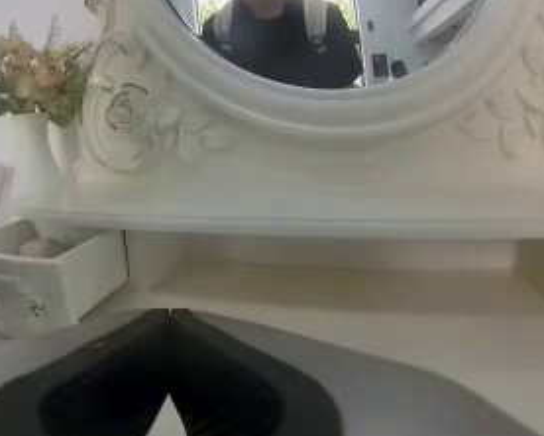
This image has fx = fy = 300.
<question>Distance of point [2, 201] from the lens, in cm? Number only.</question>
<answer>37.9</answer>
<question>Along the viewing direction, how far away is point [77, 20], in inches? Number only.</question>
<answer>11.6</answer>
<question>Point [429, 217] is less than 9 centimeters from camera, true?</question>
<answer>no</answer>
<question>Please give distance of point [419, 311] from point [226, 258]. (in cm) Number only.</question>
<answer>20.4</answer>
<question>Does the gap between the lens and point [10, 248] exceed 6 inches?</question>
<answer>yes</answer>
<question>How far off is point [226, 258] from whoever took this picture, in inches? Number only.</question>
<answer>13.8</answer>
